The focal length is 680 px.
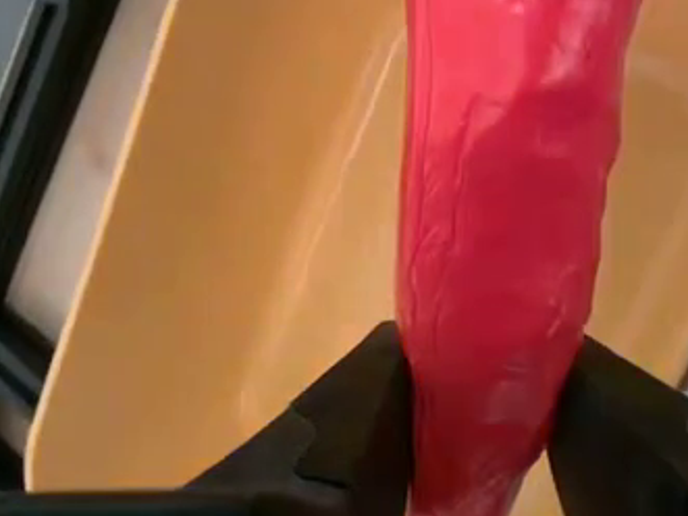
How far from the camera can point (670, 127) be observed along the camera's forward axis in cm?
18.2

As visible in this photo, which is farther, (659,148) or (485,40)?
(659,148)

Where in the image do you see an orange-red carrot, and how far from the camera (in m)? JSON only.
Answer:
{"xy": [522, 107], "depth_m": 0.067}

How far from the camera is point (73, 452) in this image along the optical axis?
19.7cm

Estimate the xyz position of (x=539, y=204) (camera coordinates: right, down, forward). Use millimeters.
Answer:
(21, -6, 72)

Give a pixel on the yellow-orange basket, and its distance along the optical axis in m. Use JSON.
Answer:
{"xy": [210, 190], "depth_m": 0.195}

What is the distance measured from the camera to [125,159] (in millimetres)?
172

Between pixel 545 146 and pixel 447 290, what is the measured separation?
20 millimetres

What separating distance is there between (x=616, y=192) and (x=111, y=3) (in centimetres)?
20.8

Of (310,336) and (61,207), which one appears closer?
(310,336)

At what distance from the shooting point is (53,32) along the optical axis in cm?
26.8

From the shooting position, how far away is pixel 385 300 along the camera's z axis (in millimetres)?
223

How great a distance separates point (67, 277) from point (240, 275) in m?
0.114

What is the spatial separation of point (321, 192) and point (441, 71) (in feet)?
0.525

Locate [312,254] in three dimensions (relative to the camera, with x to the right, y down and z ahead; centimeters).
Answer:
(-1.0, -0.1, 23.4)

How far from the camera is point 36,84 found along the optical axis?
276 millimetres

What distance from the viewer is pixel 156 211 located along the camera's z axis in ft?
0.608

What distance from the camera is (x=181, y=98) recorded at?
174 mm

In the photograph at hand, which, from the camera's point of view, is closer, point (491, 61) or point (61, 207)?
point (491, 61)
